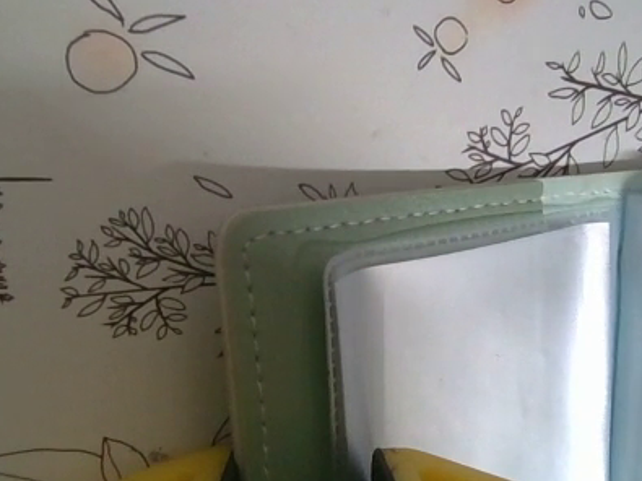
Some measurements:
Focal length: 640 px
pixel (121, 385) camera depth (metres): 0.086
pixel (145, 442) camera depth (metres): 0.089
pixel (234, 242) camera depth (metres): 0.087
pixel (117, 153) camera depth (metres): 0.081
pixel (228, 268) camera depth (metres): 0.087
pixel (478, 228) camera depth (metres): 0.105
